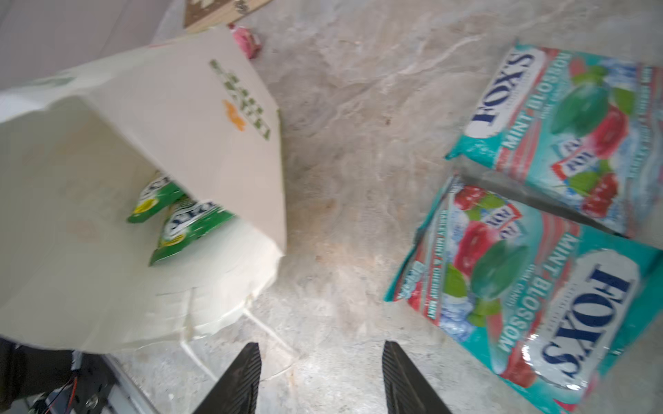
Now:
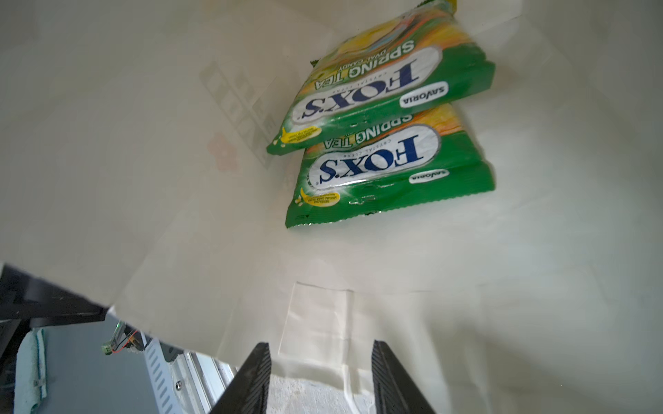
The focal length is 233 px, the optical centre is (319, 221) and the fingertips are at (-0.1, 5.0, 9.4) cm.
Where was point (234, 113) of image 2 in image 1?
[95, 205]
